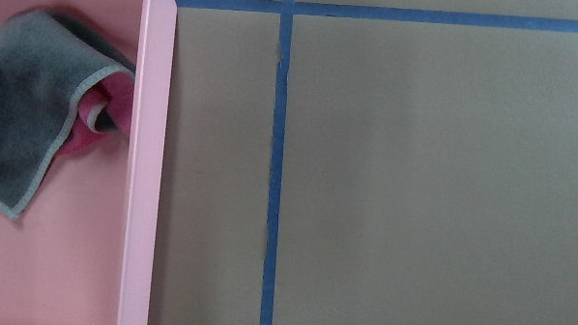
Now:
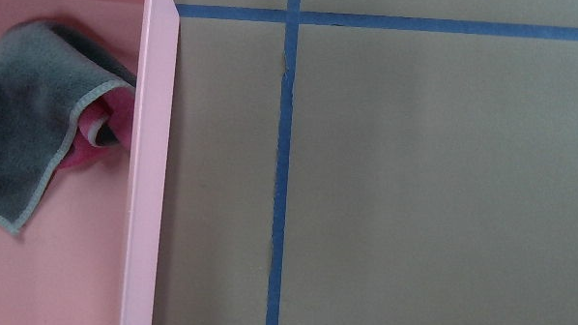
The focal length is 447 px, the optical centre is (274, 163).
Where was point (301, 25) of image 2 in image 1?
[295, 16]
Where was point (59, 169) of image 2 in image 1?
[58, 155]
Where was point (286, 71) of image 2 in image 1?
[281, 60]
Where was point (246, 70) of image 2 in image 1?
[242, 59]
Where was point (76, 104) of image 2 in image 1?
[77, 89]
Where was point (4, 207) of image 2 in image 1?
[3, 193]
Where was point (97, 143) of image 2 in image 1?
[96, 129]
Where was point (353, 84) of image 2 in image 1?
[346, 73]
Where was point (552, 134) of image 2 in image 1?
[538, 122]
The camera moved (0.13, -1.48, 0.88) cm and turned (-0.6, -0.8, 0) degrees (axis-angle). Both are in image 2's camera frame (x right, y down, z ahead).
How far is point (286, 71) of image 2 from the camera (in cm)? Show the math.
Same point in image 1: (281, 60)
Lens distortion: small
With the camera's turn undone = (281, 60) rotated by (0.6, 0.8, 0) degrees = (287, 55)
Disparity in y = 55 − 71 = -16 px
Pixels from centre = 55 − 163 = -108 px
Depth = (focal length × move down − pixels from centre × move ahead) / disparity = (447 × (-1.48) − (-108) × 0.88) / (-16) = (-661.56 − (-95.04)) / (-16) = -566.52 / (-16) = 35.4 cm
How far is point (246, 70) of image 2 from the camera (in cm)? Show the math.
Same point in image 1: (242, 59)
Lens distortion: small
With the camera's turn undone = (242, 59) rotated by (0.6, 0.8, 0) degrees = (248, 54)
Disparity in y = 54 − 70 = -16 px
Pixels from centre = 54 − 163 = -109 px
Depth = (focal length × move down − pixels from centre × move ahead) / disparity = (447 × (-1.48) − (-109) × 0.88) / (-16) = (-661.56 − (-95.92)) / (-16) = -565.64 / (-16) = 35.4 cm
